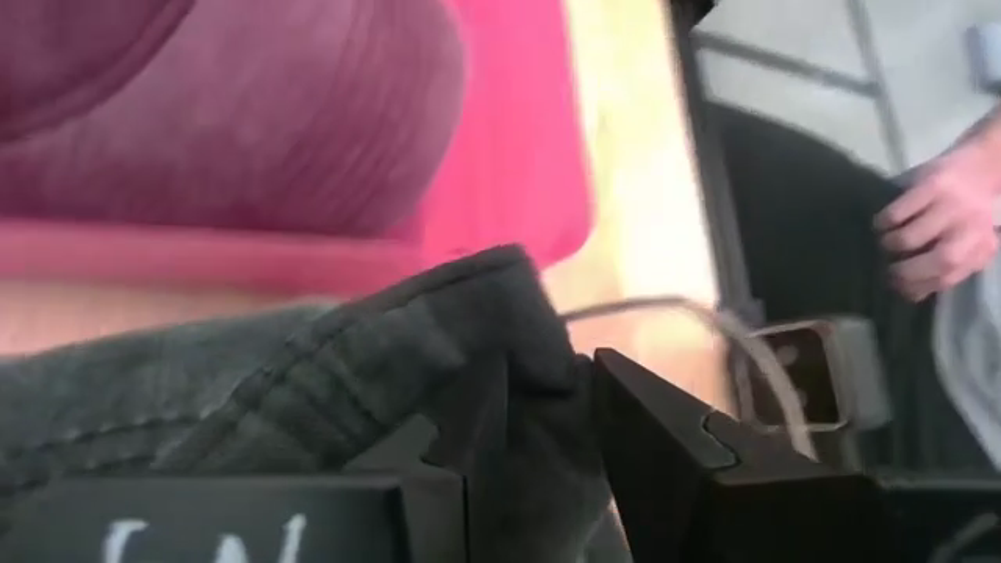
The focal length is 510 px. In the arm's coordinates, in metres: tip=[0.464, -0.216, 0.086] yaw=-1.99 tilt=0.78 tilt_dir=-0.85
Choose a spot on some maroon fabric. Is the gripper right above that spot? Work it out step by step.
Maroon fabric: at (230, 114)
Going straight down, the gripper lands at: (551, 375)
Gap right in the picture ≈ -0.073 m
Gap up in the picture ≈ 0.057 m
Picture right, in the arm's axes = (cos(yaw), sin(yaw)) = (cos(-1.99), sin(-1.99)) = (-0.407, -0.913)
Picture up, in the arm's axes = (-sin(yaw), cos(yaw)) = (0.913, -0.407)
Move = gap right × picture right + gap up × picture up = -0.073 × (-0.407, -0.913) + 0.057 × (0.913, -0.407) = (0.082, 0.043) m
New position = tip + move = (0.464, -0.216) + (0.082, 0.043) = (0.546, -0.173) m
Distance to move = √(0.082² + 0.043²) = 0.093 m
Lined up (within 0.02 m)? 0.093 ≥ 0.02, so no
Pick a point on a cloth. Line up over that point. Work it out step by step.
Cloth: at (269, 391)
Going straight down, the gripper lands at: (551, 375)
Gap right in the picture ≈ -0.055 m
Gap up in the picture ≈ -0.006 m
Picture right, in the arm's axes = (cos(yaw), sin(yaw)) = (cos(-1.99), sin(-1.99)) = (-0.407, -0.913)
Picture up, in the arm's axes = (-sin(yaw), cos(yaw)) = (0.913, -0.407)
Move = gap right × picture right + gap up × picture up = -0.055 × (-0.407, -0.913) + (-0.006) × (0.913, -0.407) = (0.017, 0.053) m
New position = tip + move = (0.464, -0.216) + (0.017, 0.053) = (0.481, -0.163) m
Distance to move = √(0.017² + 0.053²) = 0.056 m
Lined up to begin with (within 0.02 m)? 0.056 ≥ 0.02, so no
